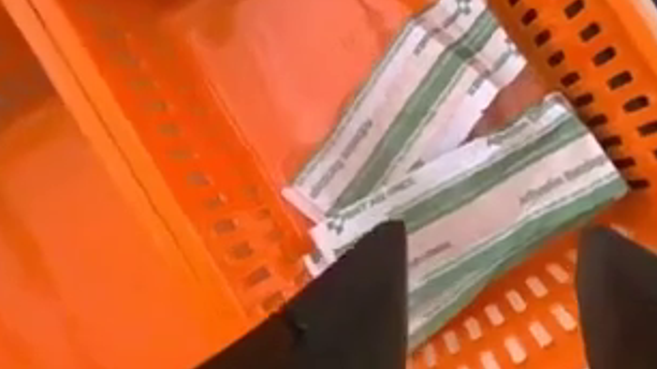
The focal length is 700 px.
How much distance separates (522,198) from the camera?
19.5cm

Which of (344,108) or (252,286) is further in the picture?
(344,108)

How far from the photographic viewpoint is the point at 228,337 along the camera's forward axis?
15.7cm

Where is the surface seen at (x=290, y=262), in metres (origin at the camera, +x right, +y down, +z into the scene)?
(-0.010, 0.021, 0.197)

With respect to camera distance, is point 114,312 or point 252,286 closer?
point 252,286

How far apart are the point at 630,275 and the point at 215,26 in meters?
0.160

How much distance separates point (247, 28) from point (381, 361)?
0.146m

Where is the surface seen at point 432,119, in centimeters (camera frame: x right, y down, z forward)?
(3.0, -1.9, 19.7)

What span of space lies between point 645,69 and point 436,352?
93mm

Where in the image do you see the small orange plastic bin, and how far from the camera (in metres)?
(638, 121), 0.167 metres

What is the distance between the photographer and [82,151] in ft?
0.716

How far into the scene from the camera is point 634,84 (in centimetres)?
16.1

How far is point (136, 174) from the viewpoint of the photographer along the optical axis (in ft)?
0.526

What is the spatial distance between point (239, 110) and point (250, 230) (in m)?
0.044

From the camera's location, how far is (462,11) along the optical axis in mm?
197

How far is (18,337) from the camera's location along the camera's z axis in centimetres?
22.0

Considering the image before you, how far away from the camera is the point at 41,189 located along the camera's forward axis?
220 millimetres
